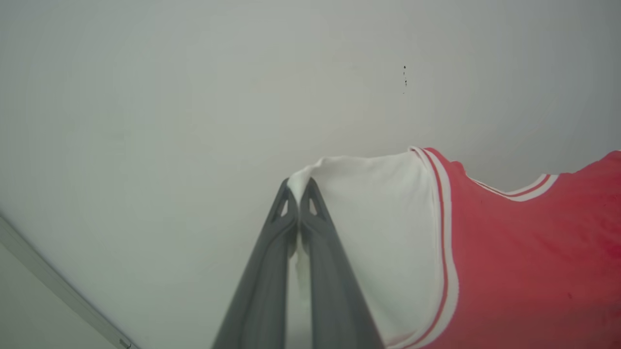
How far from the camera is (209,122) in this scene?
325 mm

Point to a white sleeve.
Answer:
[379,223]

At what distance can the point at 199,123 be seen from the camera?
12.76 inches
